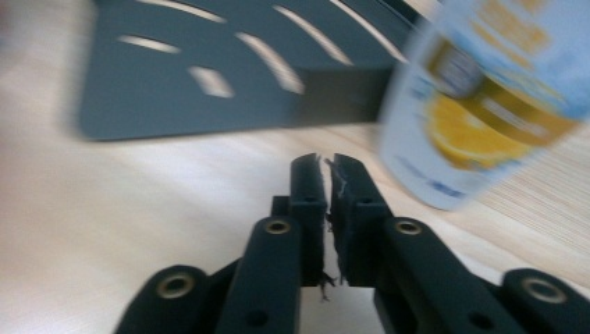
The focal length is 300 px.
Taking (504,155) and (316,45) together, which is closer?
(504,155)

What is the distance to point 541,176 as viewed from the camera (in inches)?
6.45

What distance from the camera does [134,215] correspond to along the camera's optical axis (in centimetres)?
12.0

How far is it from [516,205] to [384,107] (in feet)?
0.27

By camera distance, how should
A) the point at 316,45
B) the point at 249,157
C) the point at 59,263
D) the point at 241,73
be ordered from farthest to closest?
the point at 316,45 → the point at 241,73 → the point at 249,157 → the point at 59,263

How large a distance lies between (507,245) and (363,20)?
167 mm

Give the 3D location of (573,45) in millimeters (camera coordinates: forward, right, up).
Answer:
(86, 80, 35)

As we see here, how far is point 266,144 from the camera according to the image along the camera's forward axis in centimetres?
14.8

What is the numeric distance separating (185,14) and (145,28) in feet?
0.09

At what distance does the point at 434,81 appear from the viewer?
0.381ft

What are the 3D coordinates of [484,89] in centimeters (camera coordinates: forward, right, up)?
(10.4, 6.6, 2.7)

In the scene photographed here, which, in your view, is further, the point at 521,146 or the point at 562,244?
the point at 562,244

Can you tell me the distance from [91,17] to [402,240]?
0.672 ft

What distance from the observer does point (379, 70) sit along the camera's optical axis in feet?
0.45

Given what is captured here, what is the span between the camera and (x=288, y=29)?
0.20 m

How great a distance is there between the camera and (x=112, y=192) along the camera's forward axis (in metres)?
0.12

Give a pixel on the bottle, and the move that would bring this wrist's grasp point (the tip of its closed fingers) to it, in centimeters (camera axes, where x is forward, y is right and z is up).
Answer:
[487, 98], offset (-0.7, 5.9, 3.0)

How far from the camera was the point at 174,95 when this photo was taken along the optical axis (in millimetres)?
153
